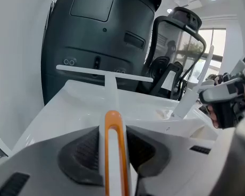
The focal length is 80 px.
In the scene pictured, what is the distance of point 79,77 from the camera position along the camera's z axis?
305mm

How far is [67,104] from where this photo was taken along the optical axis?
148mm

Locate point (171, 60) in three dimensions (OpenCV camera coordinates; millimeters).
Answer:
(412, -288, 570)

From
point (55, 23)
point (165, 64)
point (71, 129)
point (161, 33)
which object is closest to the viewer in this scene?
point (71, 129)

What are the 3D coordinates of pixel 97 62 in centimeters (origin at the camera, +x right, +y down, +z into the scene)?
(-10.0, -14.6, 30.1)

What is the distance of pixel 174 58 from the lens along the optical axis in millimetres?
556

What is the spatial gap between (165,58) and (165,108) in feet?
1.546

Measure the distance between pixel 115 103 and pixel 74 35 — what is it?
0.318 metres

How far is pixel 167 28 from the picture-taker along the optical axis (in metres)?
0.421

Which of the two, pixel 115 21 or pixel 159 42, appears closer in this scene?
pixel 115 21

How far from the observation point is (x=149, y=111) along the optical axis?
26.2cm

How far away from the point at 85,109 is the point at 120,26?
0.335 meters

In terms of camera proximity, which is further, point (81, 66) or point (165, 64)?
point (165, 64)

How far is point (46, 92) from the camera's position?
0.936 ft

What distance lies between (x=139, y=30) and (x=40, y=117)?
0.454 m

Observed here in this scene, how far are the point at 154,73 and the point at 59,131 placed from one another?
0.719m

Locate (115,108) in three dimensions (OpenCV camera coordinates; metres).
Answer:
(-0.008, 0.013, 0.099)

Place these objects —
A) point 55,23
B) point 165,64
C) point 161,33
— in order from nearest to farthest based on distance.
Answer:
point 55,23 → point 161,33 → point 165,64

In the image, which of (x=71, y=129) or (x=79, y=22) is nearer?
(x=71, y=129)

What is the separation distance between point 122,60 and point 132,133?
327 millimetres

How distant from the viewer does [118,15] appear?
225 mm

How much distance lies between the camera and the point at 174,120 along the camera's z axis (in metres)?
0.271

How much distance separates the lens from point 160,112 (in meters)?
0.278
